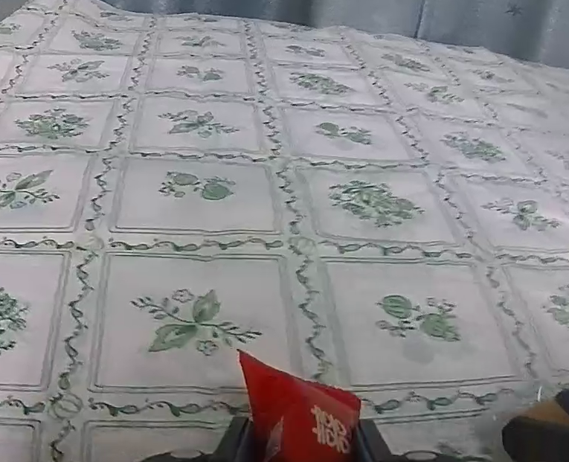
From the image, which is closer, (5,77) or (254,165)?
(254,165)

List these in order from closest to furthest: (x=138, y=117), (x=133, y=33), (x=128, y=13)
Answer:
(x=138, y=117)
(x=133, y=33)
(x=128, y=13)

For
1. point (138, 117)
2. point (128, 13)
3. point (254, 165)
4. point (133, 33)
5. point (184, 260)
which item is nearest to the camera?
point (184, 260)

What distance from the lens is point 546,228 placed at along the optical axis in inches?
12.81

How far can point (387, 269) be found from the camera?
272mm

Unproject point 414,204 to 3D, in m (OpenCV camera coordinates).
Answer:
(0.076, -0.016, 0.321)

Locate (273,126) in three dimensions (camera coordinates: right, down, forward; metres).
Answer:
(-0.008, -0.071, 0.373)

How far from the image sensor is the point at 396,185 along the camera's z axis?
1.097 feet

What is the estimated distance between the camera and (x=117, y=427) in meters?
0.185

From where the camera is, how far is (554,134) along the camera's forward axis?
0.450 metres

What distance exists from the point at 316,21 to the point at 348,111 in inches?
10.14

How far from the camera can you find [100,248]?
25.6cm

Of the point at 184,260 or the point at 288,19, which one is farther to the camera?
the point at 288,19

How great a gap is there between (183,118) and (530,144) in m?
0.273

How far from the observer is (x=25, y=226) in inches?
10.27

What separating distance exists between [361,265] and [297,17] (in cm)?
46.6

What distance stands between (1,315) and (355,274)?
6.47 inches

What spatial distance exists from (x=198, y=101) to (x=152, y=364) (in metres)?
0.231

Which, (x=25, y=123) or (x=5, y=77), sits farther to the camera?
(x=5, y=77)

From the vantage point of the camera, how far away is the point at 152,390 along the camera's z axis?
0.200 m

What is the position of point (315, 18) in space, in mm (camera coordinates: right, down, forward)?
(34, -249, 618)

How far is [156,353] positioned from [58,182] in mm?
133

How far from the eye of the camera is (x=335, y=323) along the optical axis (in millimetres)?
240
